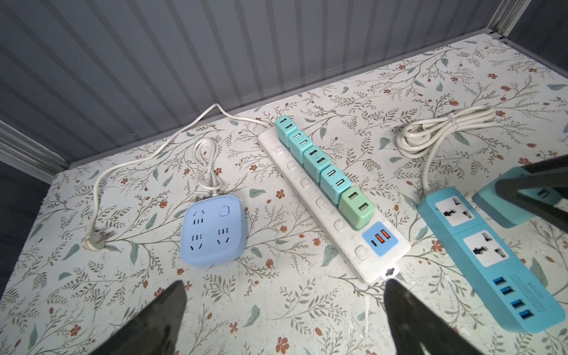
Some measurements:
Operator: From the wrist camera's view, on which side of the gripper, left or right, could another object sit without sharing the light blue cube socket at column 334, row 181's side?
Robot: Left
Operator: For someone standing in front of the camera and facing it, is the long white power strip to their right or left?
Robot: Left
